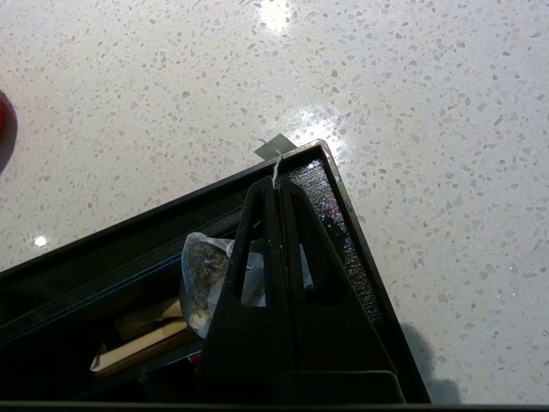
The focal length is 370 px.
**Question:** Could you check which is nearer to the camera, the spot at (39, 216) or the spot at (465, 289)?
**Answer:** the spot at (465, 289)

**Question:** how far away is the spot at (430, 142) from the spot at (148, 64)
**Answer:** around 0.17 m

**Question:** What is the distance between the camera and the spot at (148, 64)?
**Answer:** around 0.23 m

**Question:** i need the depth for the spot at (401, 109)
**Answer:** around 0.21 m

**Question:** For this image, determine the depth of the spot at (473, 297).
**Answer:** around 0.20 m

**Question:** Between the spot at (376, 92) and the spot at (39, 216), how far is it?
**Answer:** around 0.22 m

